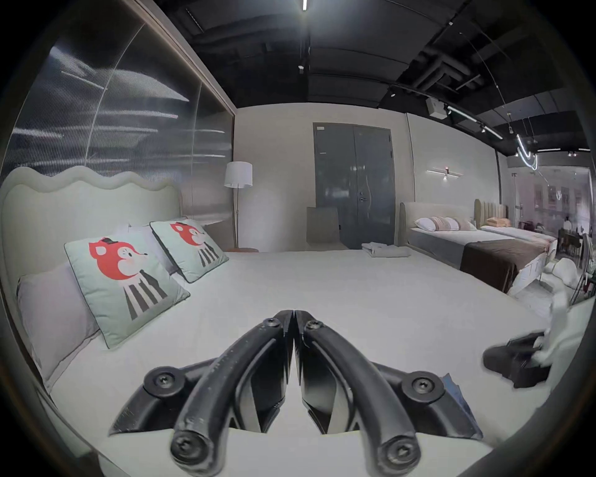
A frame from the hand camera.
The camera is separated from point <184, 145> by 137.5cm.
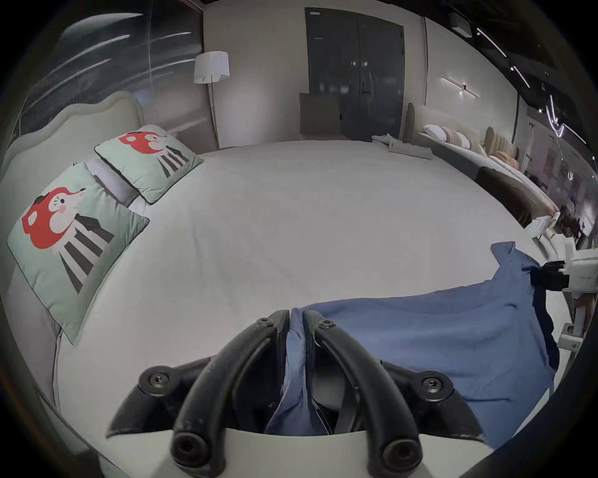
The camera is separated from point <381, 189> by 46.5cm.
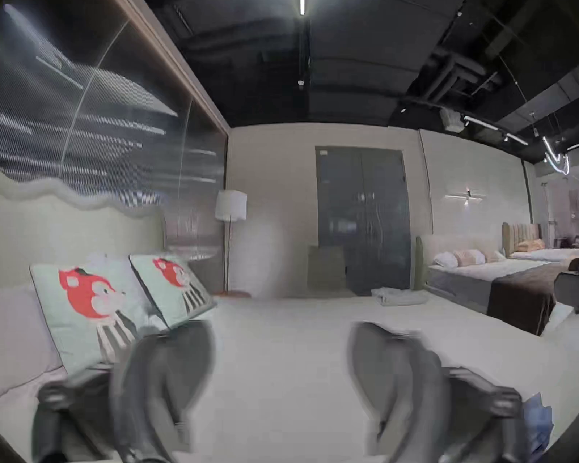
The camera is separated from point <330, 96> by 237.0cm.
